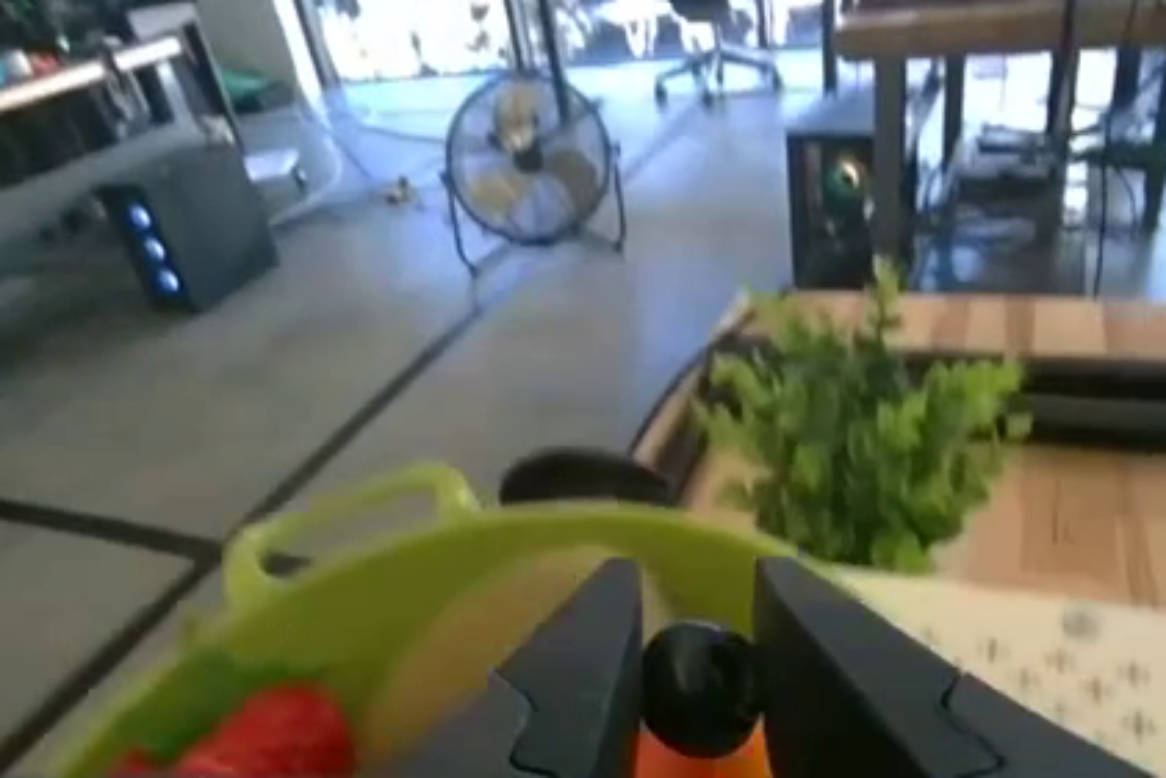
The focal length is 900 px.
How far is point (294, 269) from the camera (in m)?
3.324
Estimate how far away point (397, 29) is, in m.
4.719
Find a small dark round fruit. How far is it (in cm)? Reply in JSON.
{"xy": [699, 690], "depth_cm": 10.0}
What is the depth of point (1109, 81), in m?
2.597
